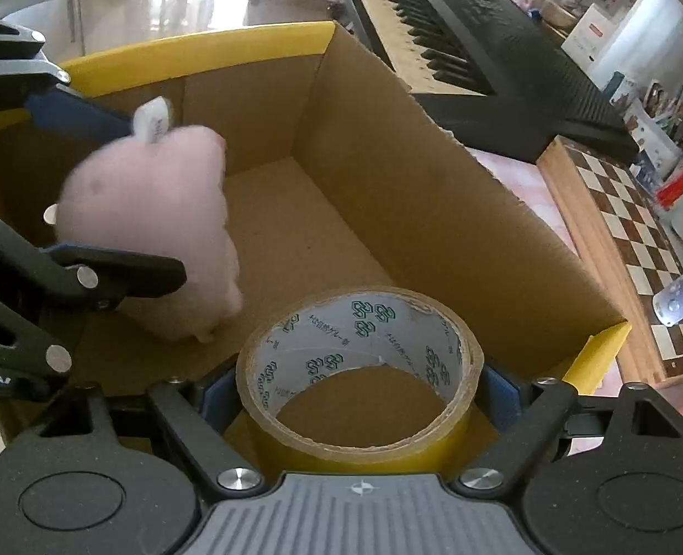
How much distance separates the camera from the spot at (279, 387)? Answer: That's 14.7 cm.
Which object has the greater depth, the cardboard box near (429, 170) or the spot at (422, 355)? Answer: I'd go with the cardboard box near (429, 170).
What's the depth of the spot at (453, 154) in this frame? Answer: About 19.3 cm.
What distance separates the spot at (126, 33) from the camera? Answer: 156.8 cm from the camera.
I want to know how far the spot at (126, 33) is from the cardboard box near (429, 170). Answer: I'd say 209.0 cm.
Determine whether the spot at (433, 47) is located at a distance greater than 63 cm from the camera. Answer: no
